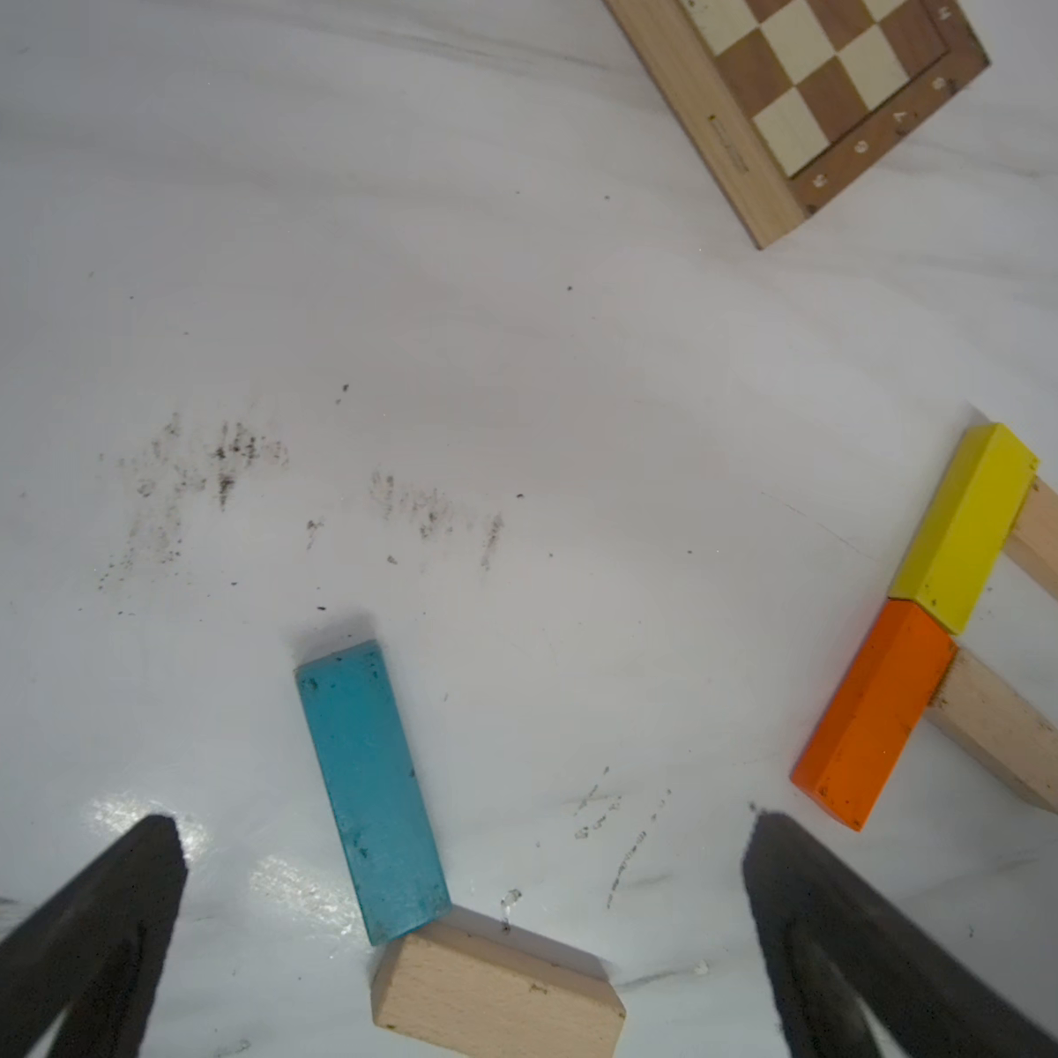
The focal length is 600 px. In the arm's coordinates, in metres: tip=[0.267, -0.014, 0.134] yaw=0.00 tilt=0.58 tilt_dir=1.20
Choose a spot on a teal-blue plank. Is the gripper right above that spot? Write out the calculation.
Teal-blue plank: pixel (343, 685)
Going straight down, the gripper lands at: (394, 697)
Gap right in the picture: about -0.017 m
Gap up in the picture: about 0.005 m
Picture right, in the arm's axes = (cos(yaw), sin(yaw)) = (cos(0.00), sin(0.00)) = (1.000, 0.000)
Picture up, in the arm's axes = (-sin(yaw), cos(yaw)) = (0.000, 1.000)
Move = gap right * picture right + gap up * picture up = -0.017 * (1.000, 0.000) + 0.005 * (0.000, 1.000) = (-0.017, 0.005) m
Goal = tip + move = (0.267, -0.014) + (-0.017, 0.005) = (0.250, -0.009) m
Distance to move = sqrt((-0.017)^2 + 0.005^2) = 0.018 m
Lined up (within 0.02 m)? 0.018 < 0.02, so yes
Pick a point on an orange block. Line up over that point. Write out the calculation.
Orange block: pixel (901, 663)
Going straight down, the gripper lands at: (394, 697)
Gap right in the picture: about 0.213 m
Gap up in the picture: about 0.001 m
Picture right, in the arm's axes = (cos(yaw), sin(yaw)) = (cos(0.00), sin(0.00)) = (1.000, 0.000)
Picture up, in the arm's axes = (-sin(yaw), cos(yaw)) = (0.000, 1.000)
Move = gap right * picture right + gap up * picture up = 0.213 * (1.000, 0.000) + 0.001 * (0.000, 1.000) = (0.213, 0.001) m
Goal = tip + move = (0.267, -0.014) + (0.213, 0.001) = (0.480, -0.013) m
Distance to move = sqrt(0.213^2 + 0.001^2) = 0.213 m
Already lined up (within 0.02 m)? 0.213 >= 0.02, so no
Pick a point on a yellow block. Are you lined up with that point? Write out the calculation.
Yellow block: pixel (954, 548)
Going straight down, the gripper lands at: (394, 697)
Gap right in the picture: about 0.242 m
Gap up in the picture: about 0.046 m
Picture right, in the arm's axes = (cos(yaw), sin(yaw)) = (cos(0.00), sin(0.00)) = (1.000, 0.000)
Picture up, in the arm's axes = (-sin(yaw), cos(yaw)) = (0.000, 1.000)
Move = gap right * picture right + gap up * picture up = 0.242 * (1.000, 0.000) + 0.046 * (0.000, 1.000) = (0.242, 0.046) m
Goal = tip + move = (0.267, -0.014) + (0.242, 0.046) = (0.509, 0.032) m
Distance to move = sqrt(0.242^2 + 0.046^2) = 0.246 m
Lined up (within 0.02 m)? 0.246 >= 0.02, so no
